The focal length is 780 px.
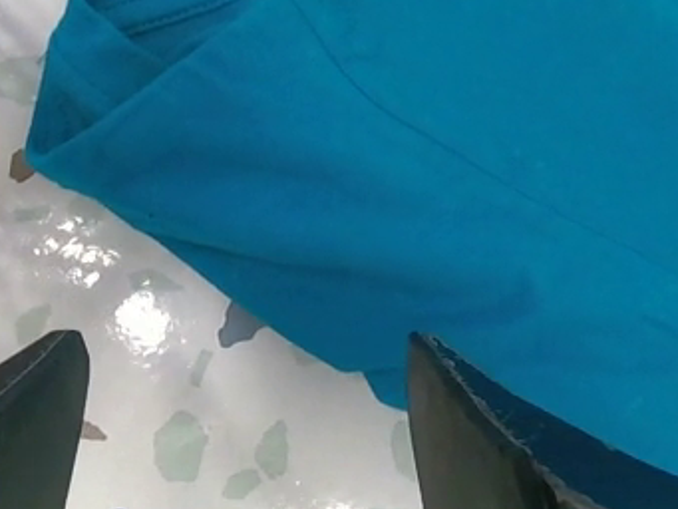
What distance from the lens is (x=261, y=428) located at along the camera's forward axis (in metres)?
0.21

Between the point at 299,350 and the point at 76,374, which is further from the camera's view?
the point at 299,350

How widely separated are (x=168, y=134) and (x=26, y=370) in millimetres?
79

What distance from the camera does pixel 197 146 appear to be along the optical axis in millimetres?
185

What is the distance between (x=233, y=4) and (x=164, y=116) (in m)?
0.04

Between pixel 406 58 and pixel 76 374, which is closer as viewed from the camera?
pixel 76 374

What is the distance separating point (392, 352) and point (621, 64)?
0.09 m

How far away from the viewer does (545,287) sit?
0.653 ft

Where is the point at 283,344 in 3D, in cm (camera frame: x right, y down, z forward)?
(-1.5, 2.4, 20.9)

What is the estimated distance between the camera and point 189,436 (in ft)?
0.69

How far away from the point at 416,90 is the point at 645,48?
0.06m

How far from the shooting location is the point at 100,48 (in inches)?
7.57

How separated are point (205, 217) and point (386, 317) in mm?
52

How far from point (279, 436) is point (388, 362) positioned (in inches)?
1.47

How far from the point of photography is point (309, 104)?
190 mm

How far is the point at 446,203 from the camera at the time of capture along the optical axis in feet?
0.64

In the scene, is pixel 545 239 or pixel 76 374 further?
pixel 545 239

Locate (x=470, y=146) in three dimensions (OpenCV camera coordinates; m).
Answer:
(0.032, -0.027, 0.195)

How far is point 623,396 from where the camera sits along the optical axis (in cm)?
20.1

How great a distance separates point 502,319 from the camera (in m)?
0.20

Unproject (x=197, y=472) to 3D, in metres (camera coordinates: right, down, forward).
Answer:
(-0.039, 0.059, 0.212)
